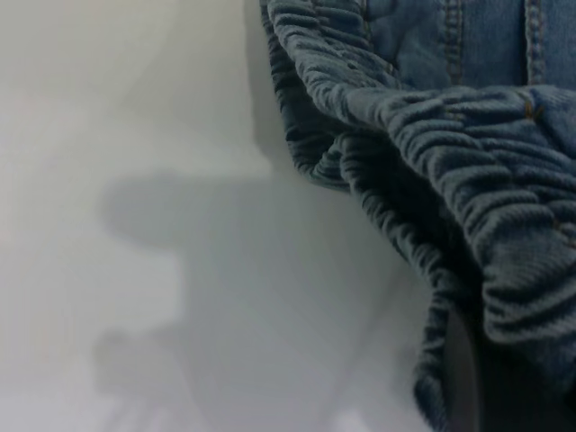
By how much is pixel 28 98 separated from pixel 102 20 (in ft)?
0.149

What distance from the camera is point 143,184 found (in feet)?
0.780

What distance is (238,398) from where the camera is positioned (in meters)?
0.242

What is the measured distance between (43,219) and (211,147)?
7.6cm

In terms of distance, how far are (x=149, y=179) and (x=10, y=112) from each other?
0.062 meters

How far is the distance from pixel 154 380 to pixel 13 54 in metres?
0.148

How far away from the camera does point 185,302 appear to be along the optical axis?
239 millimetres

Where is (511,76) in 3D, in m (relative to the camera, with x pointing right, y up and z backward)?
(0.095, 0.064, -0.244)

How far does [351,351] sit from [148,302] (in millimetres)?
93

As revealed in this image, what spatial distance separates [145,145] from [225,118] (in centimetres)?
3.7

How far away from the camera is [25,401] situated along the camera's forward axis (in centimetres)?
22.7

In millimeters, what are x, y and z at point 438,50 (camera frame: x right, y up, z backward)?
(62, 74, -239)

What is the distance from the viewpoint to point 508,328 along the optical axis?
0.100 m

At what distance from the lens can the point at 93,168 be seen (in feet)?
0.769

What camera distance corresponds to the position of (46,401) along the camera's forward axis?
0.749 ft

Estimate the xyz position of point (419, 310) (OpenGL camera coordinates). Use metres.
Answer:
(0.058, -0.041, -0.257)

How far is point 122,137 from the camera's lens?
23.7cm

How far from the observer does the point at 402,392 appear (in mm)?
254
